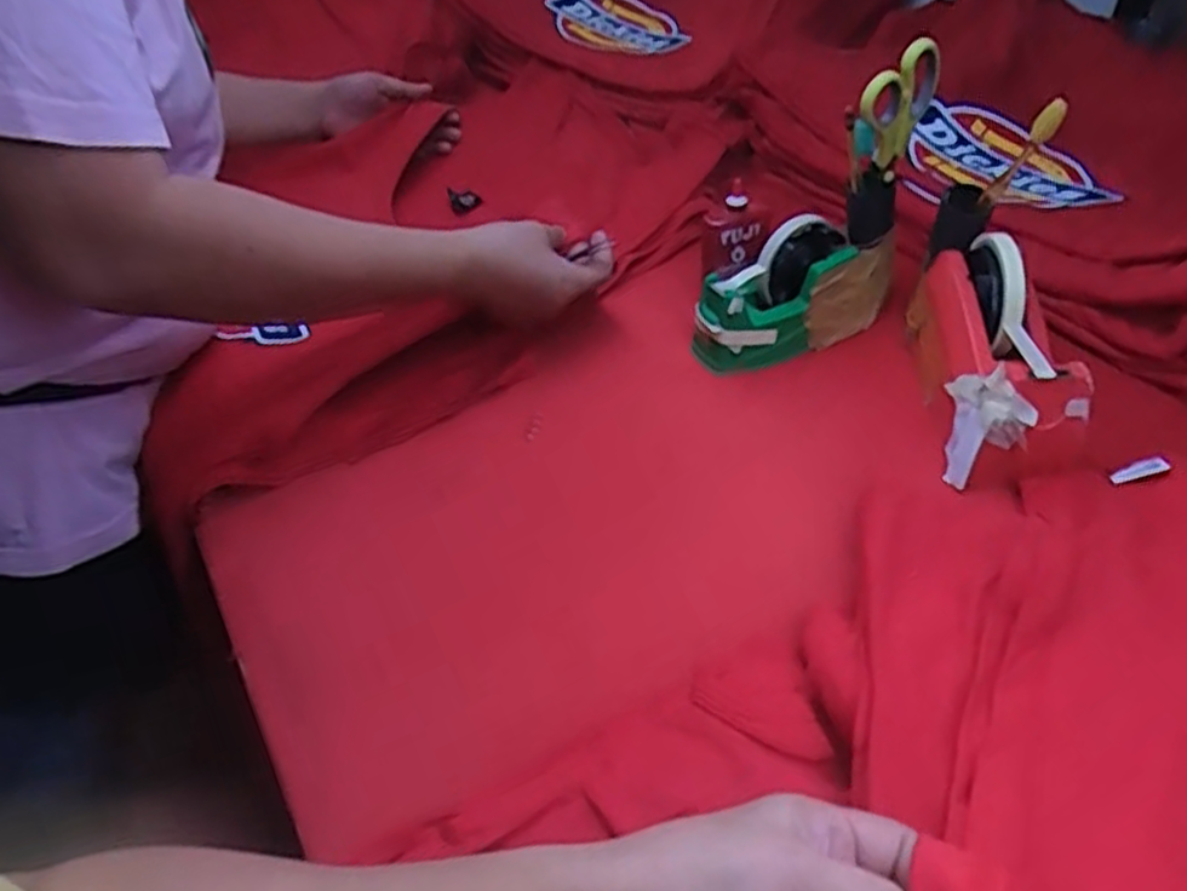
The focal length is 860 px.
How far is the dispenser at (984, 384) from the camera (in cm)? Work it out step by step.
Edge pixels: (981, 234), (1036, 474)
True span ≈ 18.1 cm
Span in pixels = √((1036 − 981)² + (474 − 234)²) = 246 px
Distance = focal length × true span ÷ span in pixels = 860 × 18.1 ÷ 246 = 63.3 cm
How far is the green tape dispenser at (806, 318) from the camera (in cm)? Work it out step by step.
Edge pixels: (694, 321), (892, 254)
True span ≈ 17.6 cm
Span in pixels = √((892 − 694)² + (321 − 254)²) = 209 px
Distance = focal length × true span ÷ span in pixels = 860 × 17.6 ÷ 209 = 72.4 cm
